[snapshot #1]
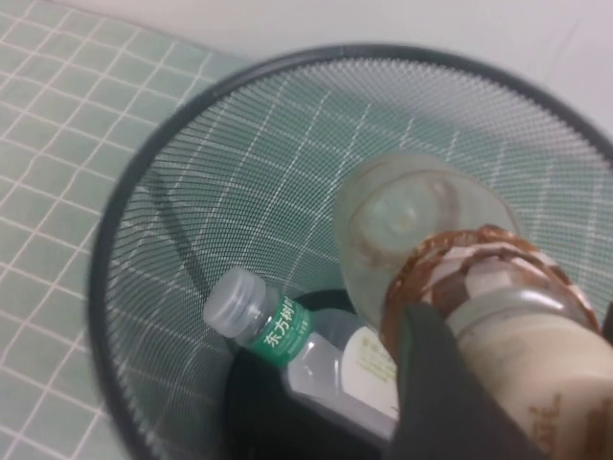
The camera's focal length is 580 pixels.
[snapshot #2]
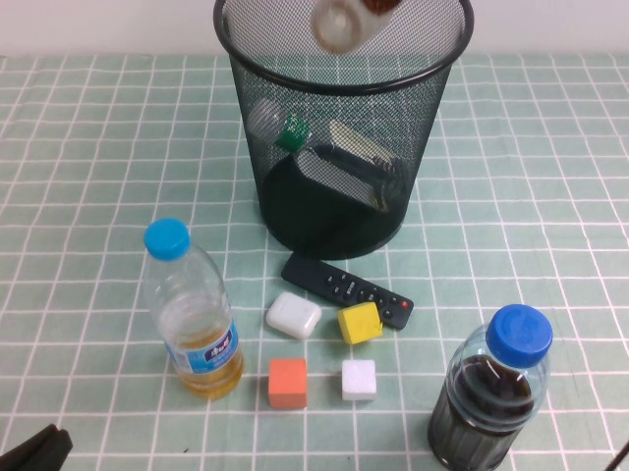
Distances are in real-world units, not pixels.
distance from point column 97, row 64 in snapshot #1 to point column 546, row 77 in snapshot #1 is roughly 21 inches
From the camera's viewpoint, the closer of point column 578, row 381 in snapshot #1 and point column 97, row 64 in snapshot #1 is point column 578, row 381 in snapshot #1.
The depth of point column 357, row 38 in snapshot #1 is 22 inches.
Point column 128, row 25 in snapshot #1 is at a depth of 30 inches.
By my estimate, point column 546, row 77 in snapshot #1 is 20 inches from the camera.
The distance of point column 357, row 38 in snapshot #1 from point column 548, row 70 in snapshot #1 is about 7 inches.
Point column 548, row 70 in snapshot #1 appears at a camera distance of 19 inches.
